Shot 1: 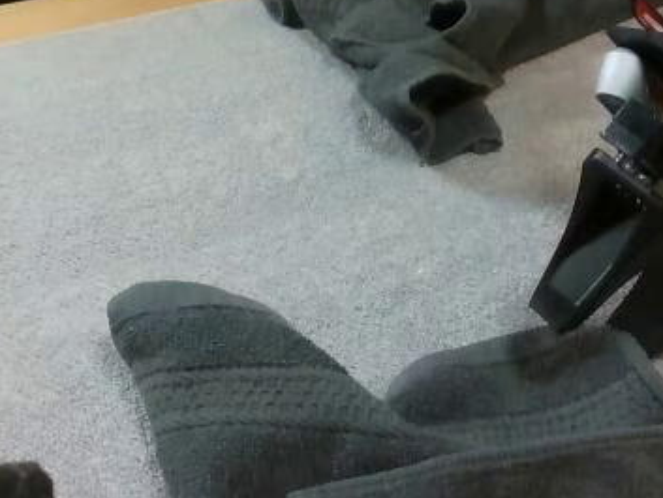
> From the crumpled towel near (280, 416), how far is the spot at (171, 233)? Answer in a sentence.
They're about 17.3 centimeters apart.
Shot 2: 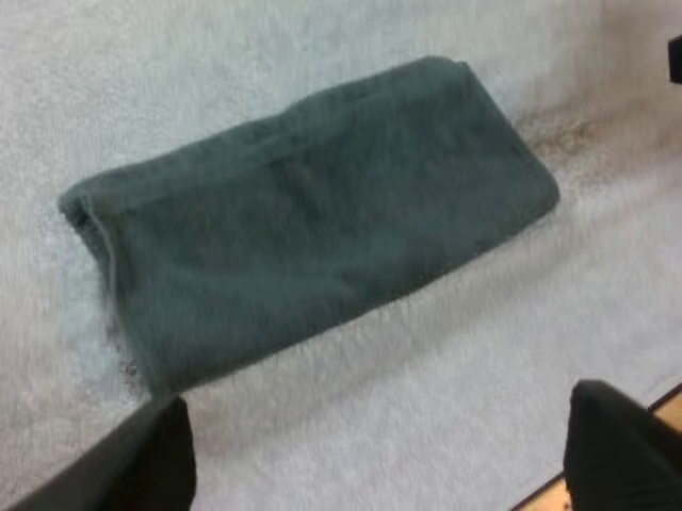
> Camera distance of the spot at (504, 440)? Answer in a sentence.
The camera is 42.4 centimeters from the spot at (504, 440).
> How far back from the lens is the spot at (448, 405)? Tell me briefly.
Maybe 41.9 centimeters.
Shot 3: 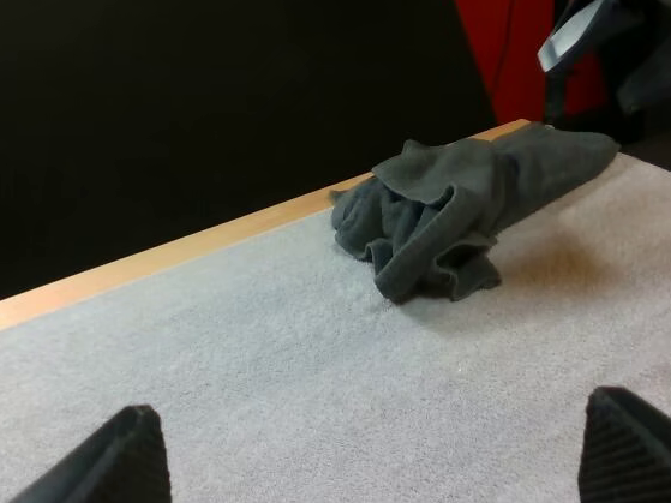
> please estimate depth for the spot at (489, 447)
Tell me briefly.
Roughly 51.2 centimeters from the viewpoint.
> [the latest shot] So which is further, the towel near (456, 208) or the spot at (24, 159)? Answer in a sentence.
The spot at (24, 159) is more distant.
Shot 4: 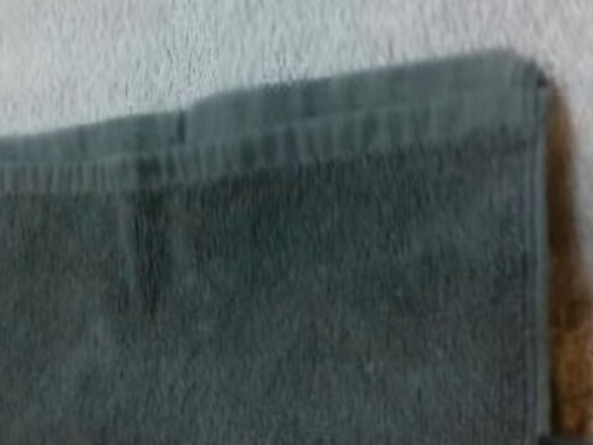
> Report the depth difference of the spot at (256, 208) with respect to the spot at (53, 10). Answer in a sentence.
I'd say -8.4 centimeters.
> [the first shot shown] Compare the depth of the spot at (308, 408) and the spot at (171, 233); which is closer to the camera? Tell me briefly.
The spot at (308, 408), it seems.
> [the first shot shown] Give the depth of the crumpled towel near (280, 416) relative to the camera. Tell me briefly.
About 45.4 centimeters from the camera.
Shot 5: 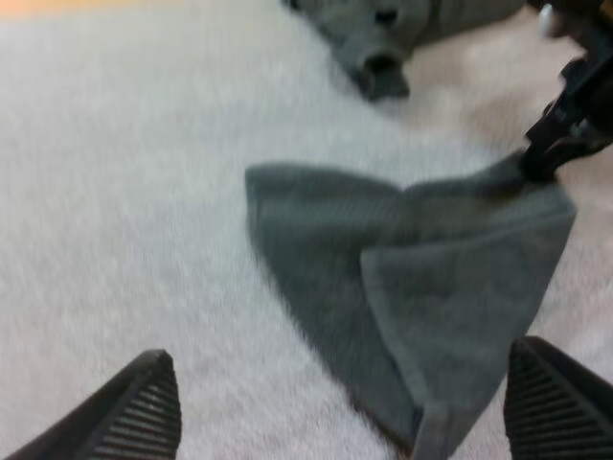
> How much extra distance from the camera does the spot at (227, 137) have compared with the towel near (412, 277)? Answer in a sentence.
The spot at (227, 137) sits 8.2 centimeters further back.
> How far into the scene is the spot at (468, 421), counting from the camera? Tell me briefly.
38.6 centimeters or so.
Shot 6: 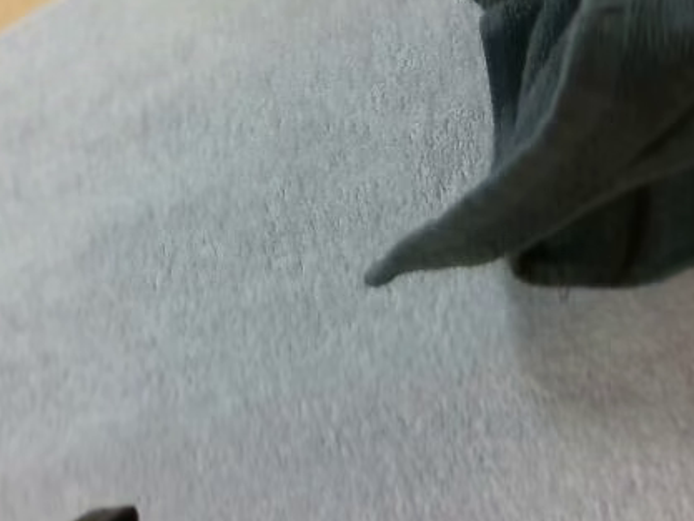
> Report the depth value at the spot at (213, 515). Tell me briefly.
Around 42.2 centimeters.
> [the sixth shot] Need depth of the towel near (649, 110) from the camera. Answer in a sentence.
That's 27.6 centimeters.
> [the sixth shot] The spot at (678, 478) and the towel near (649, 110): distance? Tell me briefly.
11.7 centimeters or so.
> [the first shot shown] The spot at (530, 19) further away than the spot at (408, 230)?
yep
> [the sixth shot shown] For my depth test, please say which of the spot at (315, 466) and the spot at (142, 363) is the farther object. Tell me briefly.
Farther: the spot at (142, 363)
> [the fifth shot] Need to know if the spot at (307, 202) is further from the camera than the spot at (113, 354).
yep
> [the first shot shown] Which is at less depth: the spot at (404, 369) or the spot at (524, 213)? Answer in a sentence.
The spot at (404, 369) is closer to the camera.
